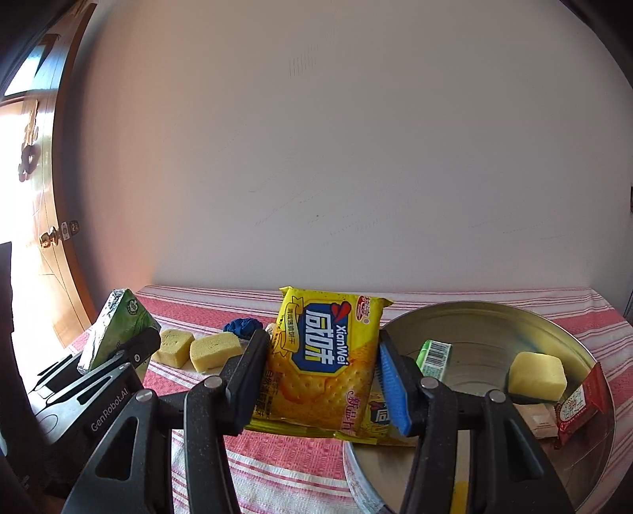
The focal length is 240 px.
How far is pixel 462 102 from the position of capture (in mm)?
267

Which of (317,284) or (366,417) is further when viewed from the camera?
(317,284)

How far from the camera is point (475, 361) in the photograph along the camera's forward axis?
0.755 ft

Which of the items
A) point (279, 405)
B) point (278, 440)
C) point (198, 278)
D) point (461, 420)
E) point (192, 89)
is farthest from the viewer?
point (198, 278)

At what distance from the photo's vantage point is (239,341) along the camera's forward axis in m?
0.297

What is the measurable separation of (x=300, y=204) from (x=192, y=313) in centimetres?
27.0

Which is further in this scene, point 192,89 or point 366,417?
point 192,89

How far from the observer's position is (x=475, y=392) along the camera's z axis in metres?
0.195

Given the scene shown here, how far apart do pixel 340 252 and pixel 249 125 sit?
0.277 metres

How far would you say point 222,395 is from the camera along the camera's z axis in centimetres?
7.2

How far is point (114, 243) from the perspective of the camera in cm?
53.0

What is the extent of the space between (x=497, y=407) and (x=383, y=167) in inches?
14.18

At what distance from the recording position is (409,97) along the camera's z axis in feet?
0.941

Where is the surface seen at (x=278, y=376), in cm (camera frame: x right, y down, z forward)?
(-1.7, 4.7, 10.1)

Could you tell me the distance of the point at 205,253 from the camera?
1.550 ft

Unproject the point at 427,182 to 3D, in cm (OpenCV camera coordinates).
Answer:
(17.6, -14.2, 34.0)

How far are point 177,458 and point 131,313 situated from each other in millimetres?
140
